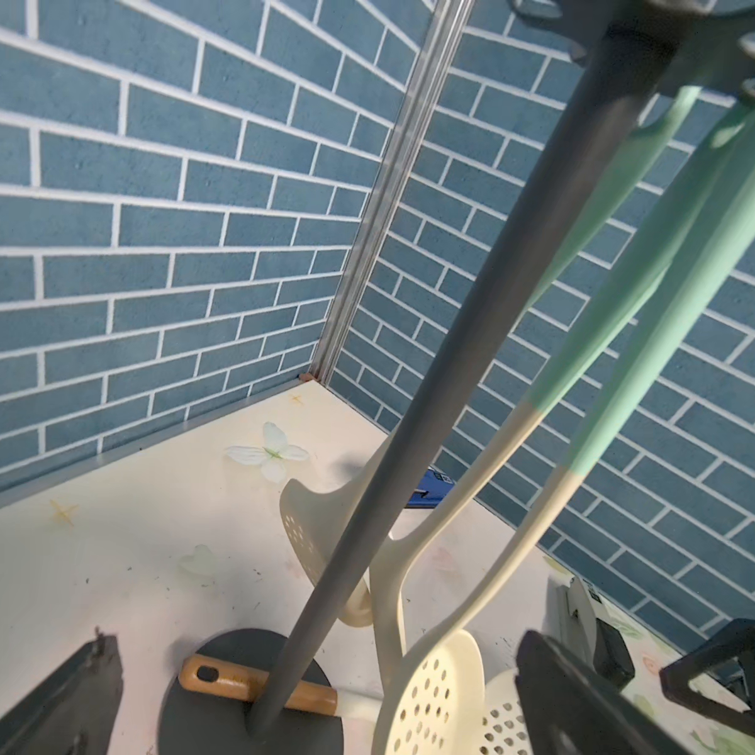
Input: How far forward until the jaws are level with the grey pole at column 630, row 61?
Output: approx. 73 mm
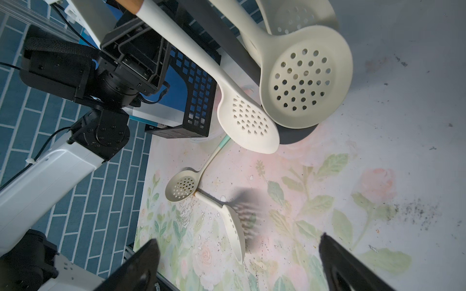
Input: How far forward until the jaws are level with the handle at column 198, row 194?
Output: approx. 300 mm
